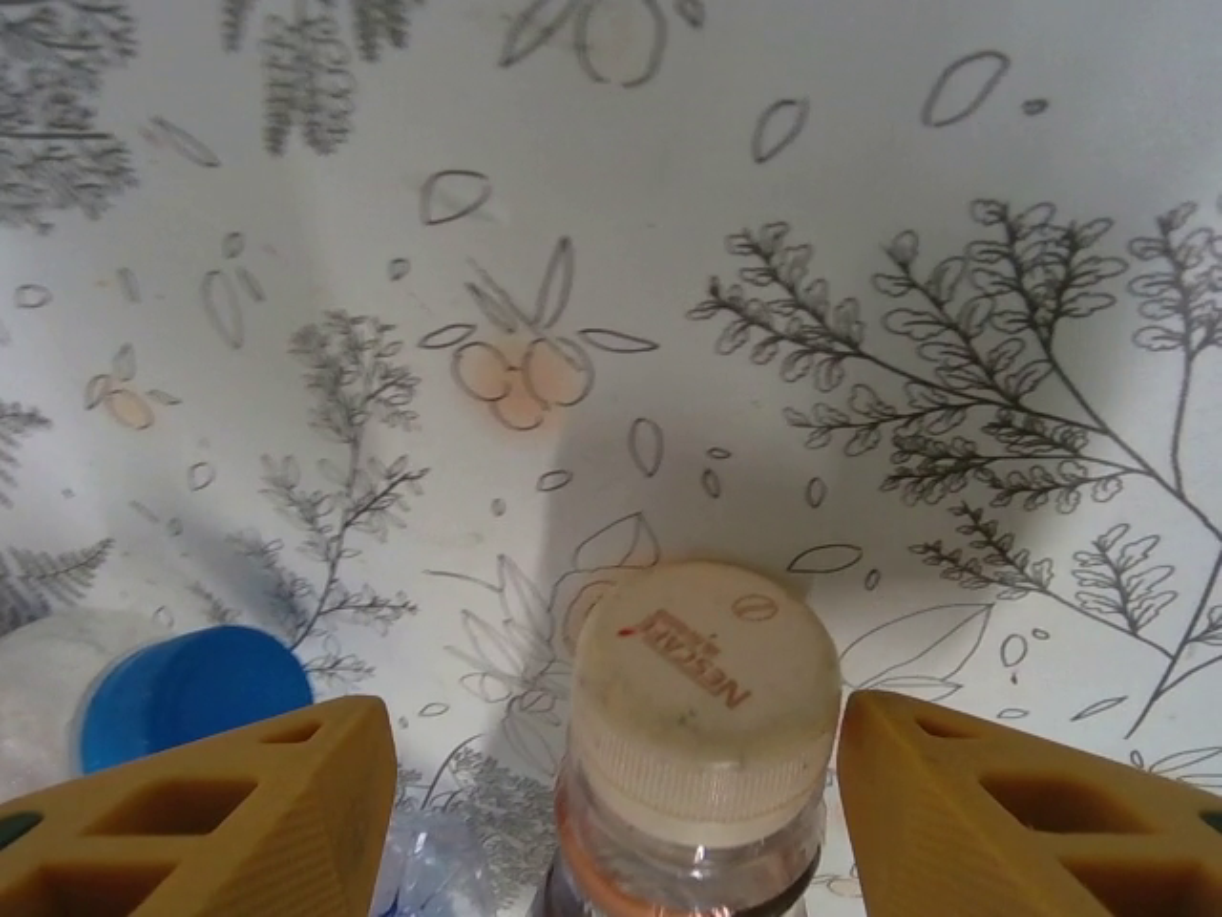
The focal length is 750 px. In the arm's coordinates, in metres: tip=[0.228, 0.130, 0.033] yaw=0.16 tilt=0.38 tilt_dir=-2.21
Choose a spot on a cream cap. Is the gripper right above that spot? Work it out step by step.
Cream cap: at (707, 673)
Where the gripper would land: (617, 731)
Offset right in the image ≈ 0.010 m
Offset up in the image ≈ 0.014 m
Image right, in the arm's axes = (cos(yaw), sin(yaw)) = (cos(0.16), sin(0.16)) = (0.987, 0.159)
Image up, in the arm's axes = (-sin(yaw), cos(yaw)) = (-0.159, 0.987)
Move = offset right · image right + offset up · image up = 0.010 · (0.987, 0.159) + 0.014 · (-0.159, 0.987) = (0.008, 0.015) m
New position = tip + move = (0.228, 0.130) + (0.008, 0.015) = (0.236, 0.145) m
Length of the move = √(0.008² + 0.015²) = 0.017 m
Lined up (within 0.02 m)? 0.017 < 0.02, so yes
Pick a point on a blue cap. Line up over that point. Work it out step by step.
Blue cap: at (184, 688)
Where the gripper would land: (617, 731)
Offset right in the image ≈ -0.067 m
Offset up in the image ≈ -0.014 m, ignoring height (the point only appears above the landing spot because of the viewpoint)
Image right, in the arm's axes = (cos(yaw), sin(yaw)) = (cos(0.16), sin(0.16)) = (0.987, 0.159)
Image up, in the arm's axes = (-sin(yaw), cos(yaw)) = (-0.159, 0.987)
Move = offset right · image right + offset up · image up = -0.067 · (0.987, 0.159) + (-0.014) · (-0.159, 0.987) = (-0.064, -0.024) m
New position = tip + move = (0.228, 0.130) + (-0.064, -0.024) = (0.164, 0.106) m
Length of the move = √((-0.064)² + (-0.024)²) = 0.068 m
Lined up already (within 0.02 m)? 0.068 ≥ 0.02, so no
